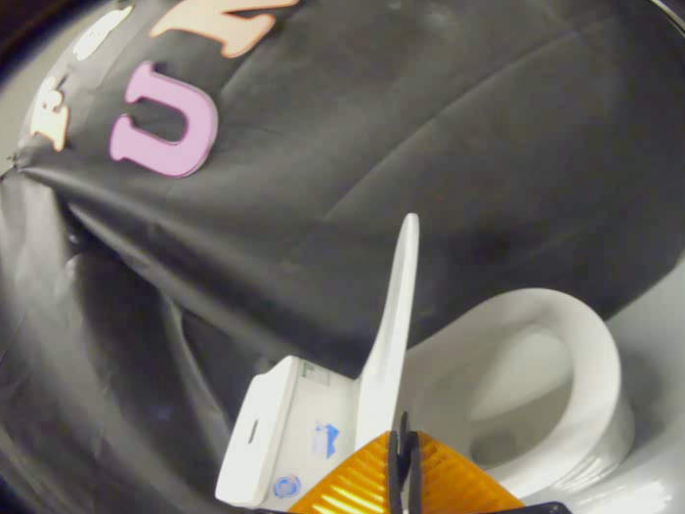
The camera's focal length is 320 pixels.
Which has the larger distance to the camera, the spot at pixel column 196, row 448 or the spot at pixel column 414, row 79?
The spot at pixel column 196, row 448.

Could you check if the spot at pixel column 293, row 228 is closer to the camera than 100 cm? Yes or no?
Yes.

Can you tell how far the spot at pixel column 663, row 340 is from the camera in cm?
31.3 cm.

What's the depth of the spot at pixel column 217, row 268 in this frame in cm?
67.8 cm.

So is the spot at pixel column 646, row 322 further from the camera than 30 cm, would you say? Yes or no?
Yes.

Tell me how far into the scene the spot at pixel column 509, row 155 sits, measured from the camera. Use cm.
42.5 cm.

